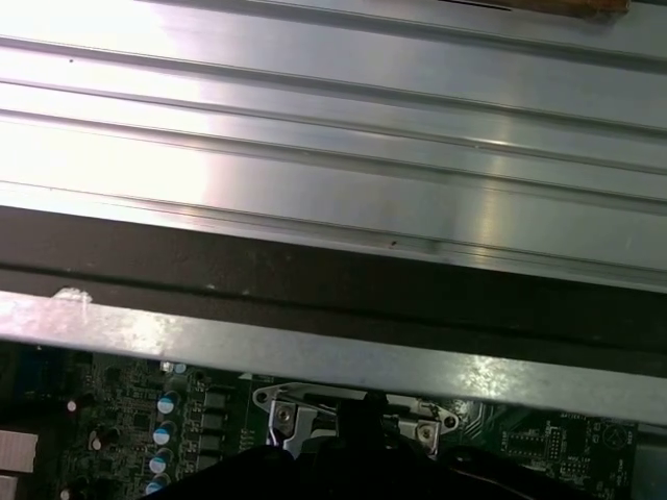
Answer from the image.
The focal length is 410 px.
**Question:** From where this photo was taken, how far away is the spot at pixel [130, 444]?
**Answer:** 0.205 meters

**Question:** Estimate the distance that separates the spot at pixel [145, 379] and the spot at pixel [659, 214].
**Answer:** 0.294 meters

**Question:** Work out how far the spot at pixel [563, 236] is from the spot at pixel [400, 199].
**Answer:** 0.095 meters

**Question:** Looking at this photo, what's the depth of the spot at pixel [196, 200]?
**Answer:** 0.229 meters

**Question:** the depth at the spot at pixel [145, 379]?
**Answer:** 0.206 meters

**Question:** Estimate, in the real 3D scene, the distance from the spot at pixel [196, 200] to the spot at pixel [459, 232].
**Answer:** 0.148 meters

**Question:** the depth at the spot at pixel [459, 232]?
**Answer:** 0.233 meters

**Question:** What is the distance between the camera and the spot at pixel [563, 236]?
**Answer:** 0.232 meters

